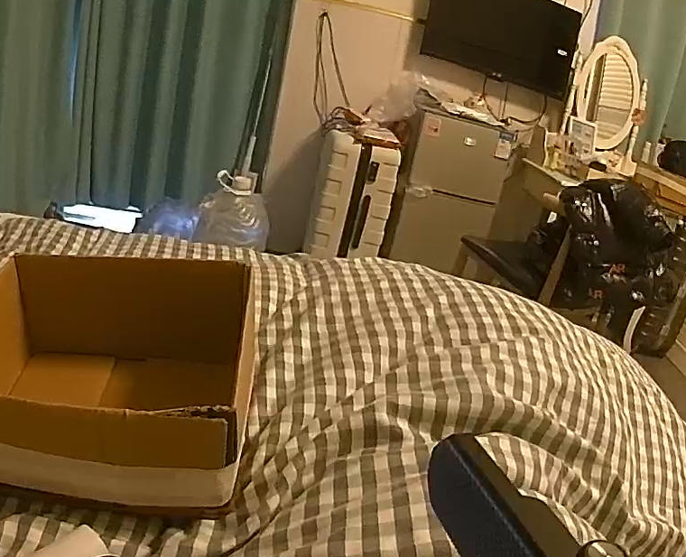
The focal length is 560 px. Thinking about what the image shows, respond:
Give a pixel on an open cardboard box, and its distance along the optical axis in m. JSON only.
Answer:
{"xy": [102, 379], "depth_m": 0.457}

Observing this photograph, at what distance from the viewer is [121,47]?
2113mm

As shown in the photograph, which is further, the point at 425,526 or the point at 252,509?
the point at 252,509

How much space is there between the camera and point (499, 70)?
2.304 m

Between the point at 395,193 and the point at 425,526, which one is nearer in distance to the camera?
the point at 425,526

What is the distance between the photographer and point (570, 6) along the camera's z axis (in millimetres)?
2273

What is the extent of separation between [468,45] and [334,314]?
2068mm

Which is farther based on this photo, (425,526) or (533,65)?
(533,65)

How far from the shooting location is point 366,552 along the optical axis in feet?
0.883

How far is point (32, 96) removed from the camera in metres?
1.718

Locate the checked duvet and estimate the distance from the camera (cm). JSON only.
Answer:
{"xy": [427, 388], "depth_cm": 42.0}

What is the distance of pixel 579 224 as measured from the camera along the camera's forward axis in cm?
146.3

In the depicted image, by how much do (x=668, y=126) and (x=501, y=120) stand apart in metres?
0.983

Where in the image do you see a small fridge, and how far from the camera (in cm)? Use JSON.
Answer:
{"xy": [458, 190], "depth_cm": 212.8}

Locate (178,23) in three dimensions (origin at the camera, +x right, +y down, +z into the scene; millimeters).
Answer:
(-647, -1082, 2114)

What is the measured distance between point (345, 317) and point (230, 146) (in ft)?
6.346

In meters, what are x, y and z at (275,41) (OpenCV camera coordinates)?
(-0.245, -0.997, 2.201)

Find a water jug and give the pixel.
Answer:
(237, 217)

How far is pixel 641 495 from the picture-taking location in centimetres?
43.4

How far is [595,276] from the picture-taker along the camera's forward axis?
4.740ft

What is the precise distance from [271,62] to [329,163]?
0.565 meters
